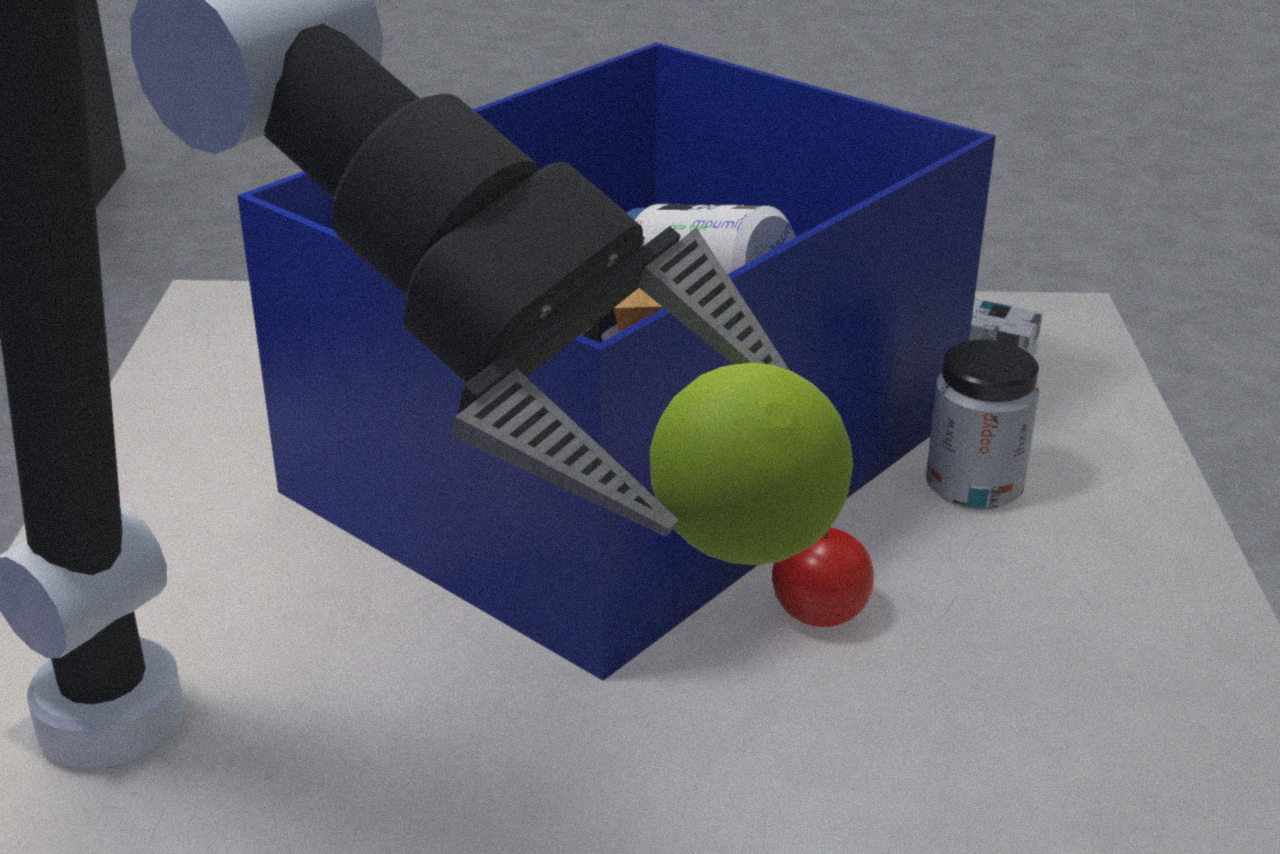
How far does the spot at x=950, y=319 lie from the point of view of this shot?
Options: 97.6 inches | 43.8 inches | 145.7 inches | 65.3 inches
43.8 inches
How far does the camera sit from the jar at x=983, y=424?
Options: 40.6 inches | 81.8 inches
40.6 inches
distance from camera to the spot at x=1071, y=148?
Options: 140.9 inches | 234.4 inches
140.9 inches
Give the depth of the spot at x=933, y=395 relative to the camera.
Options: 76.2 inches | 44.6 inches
44.6 inches
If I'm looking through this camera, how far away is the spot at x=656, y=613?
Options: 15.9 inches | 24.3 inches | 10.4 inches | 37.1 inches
37.1 inches
